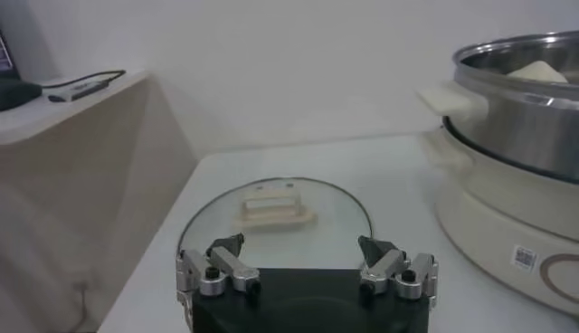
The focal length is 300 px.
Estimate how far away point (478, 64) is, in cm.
36.9
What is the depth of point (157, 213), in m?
0.79
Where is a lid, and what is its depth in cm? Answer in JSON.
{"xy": [300, 220], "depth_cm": 41.0}
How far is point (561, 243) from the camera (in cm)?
25.2
